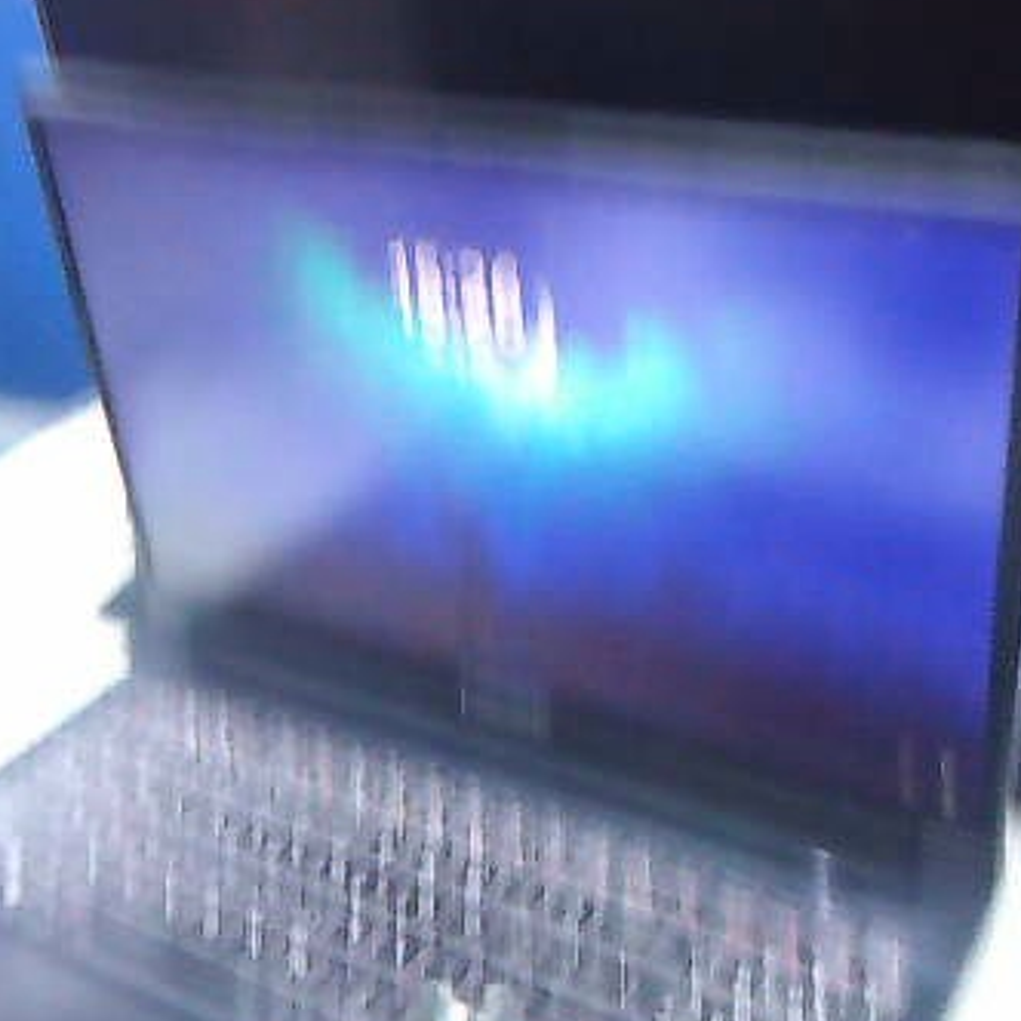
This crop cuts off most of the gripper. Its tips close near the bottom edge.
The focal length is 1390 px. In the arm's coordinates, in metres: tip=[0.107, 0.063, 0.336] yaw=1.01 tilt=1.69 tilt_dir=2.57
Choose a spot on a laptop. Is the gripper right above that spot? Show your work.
Laptop: pixel (367, 933)
Spot straight below the gripper: below the image
Gap right in the image: about -0.079 m
Gap up in the image: about 0.267 m
Image right, in the arm's axes = (cos(yaw), sin(yaw)) = (cos(1.01), sin(1.01)) = (0.532, 0.847)
Image up, in the arm's axes = (-sin(yaw), cos(yaw)) = (-0.847, 0.532)
Move = gap right * image right + gap up * image up = -0.079 * (0.532, 0.847) + 0.267 * (-0.847, 0.532) = (-0.268, 0.075) m
Goal = tip + move = (0.107, 0.063) + (-0.268, 0.075) = (-0.161, 0.138) m
Length of the move = sqrt((-0.268)^2 + 0.075^2) = 0.278 m
Lined up (within 0.02 m)? 0.278 >= 0.02, so no
